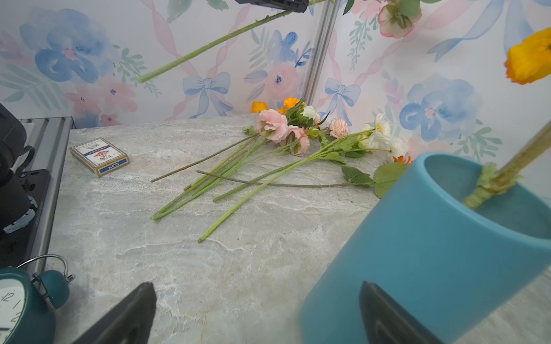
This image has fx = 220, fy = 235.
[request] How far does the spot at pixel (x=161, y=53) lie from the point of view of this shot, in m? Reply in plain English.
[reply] The range from the camera to the spot at pixel (x=161, y=53) is 0.516 metres.
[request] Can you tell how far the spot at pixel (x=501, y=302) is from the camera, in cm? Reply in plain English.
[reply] The distance between the lens and the spot at pixel (x=501, y=302) is 12.5 centimetres.
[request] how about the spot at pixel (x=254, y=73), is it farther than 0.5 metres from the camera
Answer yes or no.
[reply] Yes.
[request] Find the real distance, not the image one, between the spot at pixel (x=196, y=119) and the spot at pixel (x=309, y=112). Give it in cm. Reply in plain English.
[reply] The segment joining the spot at pixel (x=196, y=119) and the spot at pixel (x=309, y=112) has a length of 31.6 centimetres.
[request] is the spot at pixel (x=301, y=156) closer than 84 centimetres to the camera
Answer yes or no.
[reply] Yes.
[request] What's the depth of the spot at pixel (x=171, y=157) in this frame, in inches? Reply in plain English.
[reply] The depth of the spot at pixel (x=171, y=157) is 17.4 inches.
